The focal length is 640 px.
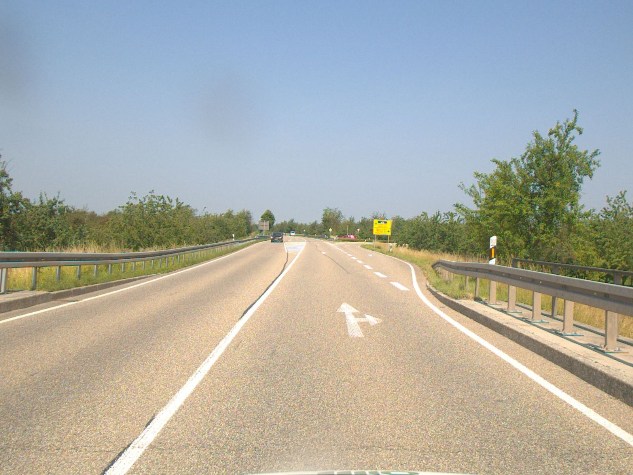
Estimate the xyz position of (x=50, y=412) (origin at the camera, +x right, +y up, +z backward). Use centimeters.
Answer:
(-223, -140, -543)

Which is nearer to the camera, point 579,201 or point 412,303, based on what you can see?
point 412,303

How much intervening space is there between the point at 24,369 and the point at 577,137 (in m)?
20.5

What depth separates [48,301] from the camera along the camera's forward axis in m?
13.3

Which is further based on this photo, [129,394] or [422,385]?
[422,385]

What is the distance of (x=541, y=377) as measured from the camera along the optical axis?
22.9ft

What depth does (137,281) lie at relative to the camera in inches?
751

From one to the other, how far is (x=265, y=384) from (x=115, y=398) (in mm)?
1430

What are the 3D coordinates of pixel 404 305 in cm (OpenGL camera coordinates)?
(187, -138, -1362)

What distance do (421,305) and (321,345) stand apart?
18.4ft

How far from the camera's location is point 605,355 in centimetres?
723

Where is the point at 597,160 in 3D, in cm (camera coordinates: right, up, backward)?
(1076, 283, -2415)

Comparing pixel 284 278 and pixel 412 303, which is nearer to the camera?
pixel 412 303

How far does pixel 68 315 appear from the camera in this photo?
11266 mm

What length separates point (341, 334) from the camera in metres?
9.51

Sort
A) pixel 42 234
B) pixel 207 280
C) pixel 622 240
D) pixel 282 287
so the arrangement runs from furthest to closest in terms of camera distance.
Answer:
1. pixel 622 240
2. pixel 42 234
3. pixel 207 280
4. pixel 282 287

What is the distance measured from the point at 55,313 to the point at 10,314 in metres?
0.71

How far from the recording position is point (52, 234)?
1517 inches

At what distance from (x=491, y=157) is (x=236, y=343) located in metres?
18.1

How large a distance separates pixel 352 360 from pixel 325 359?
331 mm

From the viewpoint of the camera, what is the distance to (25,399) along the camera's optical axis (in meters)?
5.75

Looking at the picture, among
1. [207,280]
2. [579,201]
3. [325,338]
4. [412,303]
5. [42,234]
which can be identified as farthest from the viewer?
[42,234]

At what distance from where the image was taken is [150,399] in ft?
19.0
